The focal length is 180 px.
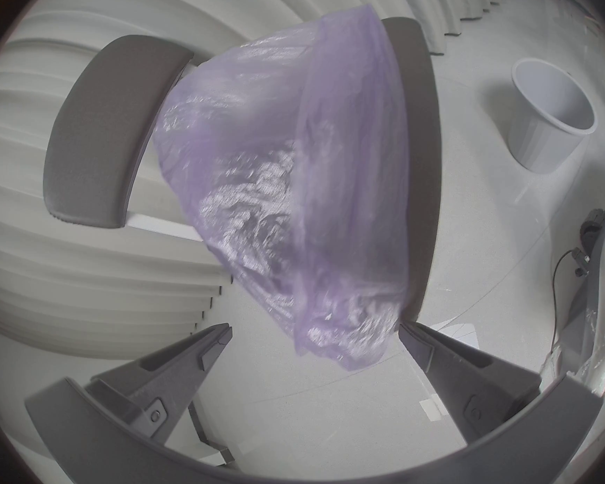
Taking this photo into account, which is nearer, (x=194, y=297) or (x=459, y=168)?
(x=459, y=168)

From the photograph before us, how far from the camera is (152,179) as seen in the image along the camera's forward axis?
47.5cm

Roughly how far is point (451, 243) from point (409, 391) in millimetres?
445

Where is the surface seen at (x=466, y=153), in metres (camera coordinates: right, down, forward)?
(0.491, -0.263, 0.382)

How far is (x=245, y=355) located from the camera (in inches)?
35.27

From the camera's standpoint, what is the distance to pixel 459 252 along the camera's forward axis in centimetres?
38.0

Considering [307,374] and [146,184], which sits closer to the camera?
[146,184]

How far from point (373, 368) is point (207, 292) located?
1061mm

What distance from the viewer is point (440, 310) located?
0.389 m

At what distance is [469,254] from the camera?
0.362 meters

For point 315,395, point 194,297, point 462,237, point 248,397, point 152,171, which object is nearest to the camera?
point 462,237

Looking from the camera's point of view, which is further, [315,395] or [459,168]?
[315,395]

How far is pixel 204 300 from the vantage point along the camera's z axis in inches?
46.86

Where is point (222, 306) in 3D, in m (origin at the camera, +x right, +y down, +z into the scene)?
(-0.542, 0.436, 1.135)

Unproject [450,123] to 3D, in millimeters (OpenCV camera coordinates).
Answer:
(486, -392, 414)

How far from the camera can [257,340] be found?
0.843m

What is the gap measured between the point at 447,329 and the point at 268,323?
2.349 ft

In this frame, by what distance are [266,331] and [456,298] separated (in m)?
0.779

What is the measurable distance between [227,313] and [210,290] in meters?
0.196

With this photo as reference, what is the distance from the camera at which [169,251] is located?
2.440 ft

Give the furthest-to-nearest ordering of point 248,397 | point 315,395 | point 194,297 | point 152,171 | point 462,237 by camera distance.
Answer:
point 194,297
point 248,397
point 315,395
point 152,171
point 462,237

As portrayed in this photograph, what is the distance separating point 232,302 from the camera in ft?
3.434

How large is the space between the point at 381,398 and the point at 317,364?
0.260m
